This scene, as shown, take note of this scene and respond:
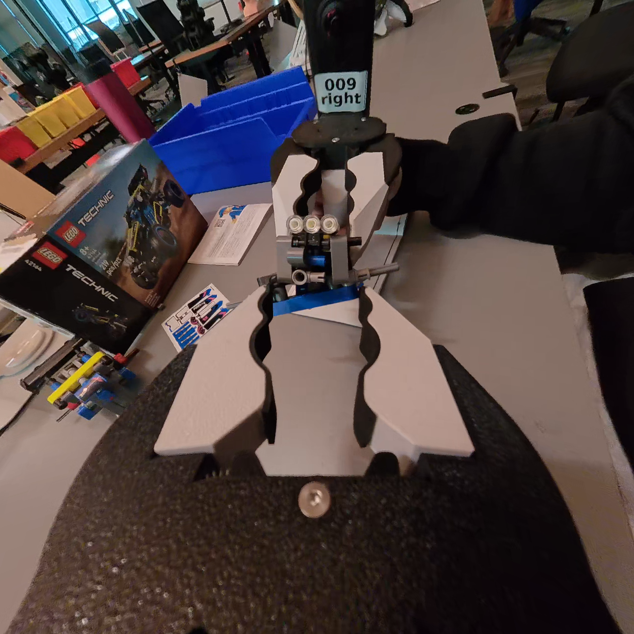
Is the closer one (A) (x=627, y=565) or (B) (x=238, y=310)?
(B) (x=238, y=310)

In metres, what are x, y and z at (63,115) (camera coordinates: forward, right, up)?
(1.378, -1.315, 1.043)

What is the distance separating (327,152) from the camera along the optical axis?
207 millimetres

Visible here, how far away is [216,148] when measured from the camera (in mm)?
457

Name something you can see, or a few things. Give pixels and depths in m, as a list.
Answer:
- black sleeve (514, 178): 0.238 m
- toy set box (103, 247): 0.307 m
- blue bin (233, 144): 0.442 m
- sticker sheet (195, 319): 0.342 m
- assembly (310, 254): 0.133 m
- booklet (237, 233): 0.417 m

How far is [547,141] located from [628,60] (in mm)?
1053

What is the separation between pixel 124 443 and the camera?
63 millimetres

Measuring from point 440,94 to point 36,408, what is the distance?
80.4 cm

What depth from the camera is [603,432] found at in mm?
169

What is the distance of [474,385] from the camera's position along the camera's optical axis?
7.9 centimetres

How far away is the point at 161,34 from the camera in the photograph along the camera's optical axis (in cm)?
272.5

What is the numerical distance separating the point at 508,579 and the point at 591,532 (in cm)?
18.0

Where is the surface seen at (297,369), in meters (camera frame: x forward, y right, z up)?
(0.259, -0.019, -0.051)

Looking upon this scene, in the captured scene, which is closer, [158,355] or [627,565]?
[627,565]

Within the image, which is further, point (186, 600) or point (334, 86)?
point (334, 86)

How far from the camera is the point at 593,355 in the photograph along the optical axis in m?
0.212

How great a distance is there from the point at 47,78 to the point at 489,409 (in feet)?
8.817

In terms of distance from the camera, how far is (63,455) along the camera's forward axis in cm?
28.1
